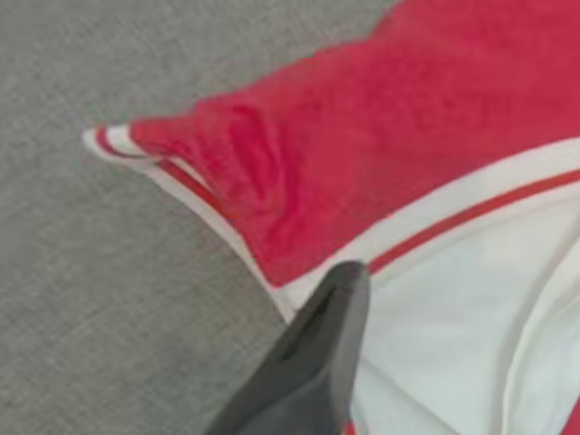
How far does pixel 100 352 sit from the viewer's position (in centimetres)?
20.8

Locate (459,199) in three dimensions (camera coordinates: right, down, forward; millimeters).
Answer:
(50, -6, 180)

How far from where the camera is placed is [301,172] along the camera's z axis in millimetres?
176

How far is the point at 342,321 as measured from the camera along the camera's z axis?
90 mm

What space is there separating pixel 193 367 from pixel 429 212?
3.53 inches

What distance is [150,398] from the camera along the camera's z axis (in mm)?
208

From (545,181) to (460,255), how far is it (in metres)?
0.036

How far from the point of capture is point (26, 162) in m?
0.208

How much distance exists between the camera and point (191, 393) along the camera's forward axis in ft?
0.682

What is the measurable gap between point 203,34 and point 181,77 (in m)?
0.015

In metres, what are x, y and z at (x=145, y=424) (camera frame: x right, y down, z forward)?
(-0.043, 0.065, 0.209)

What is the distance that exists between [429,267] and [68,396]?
0.383 ft

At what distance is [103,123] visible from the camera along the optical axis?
0.207 m

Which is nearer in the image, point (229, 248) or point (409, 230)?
point (409, 230)

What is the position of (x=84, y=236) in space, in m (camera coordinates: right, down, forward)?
(-0.059, 0.006, 0.207)

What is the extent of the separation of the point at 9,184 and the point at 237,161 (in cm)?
7.7

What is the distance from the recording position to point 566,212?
18.1cm

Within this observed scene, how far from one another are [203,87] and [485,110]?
8.7cm

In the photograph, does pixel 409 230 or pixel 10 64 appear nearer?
pixel 409 230

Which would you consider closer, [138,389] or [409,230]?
[409,230]

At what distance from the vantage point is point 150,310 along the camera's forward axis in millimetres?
207
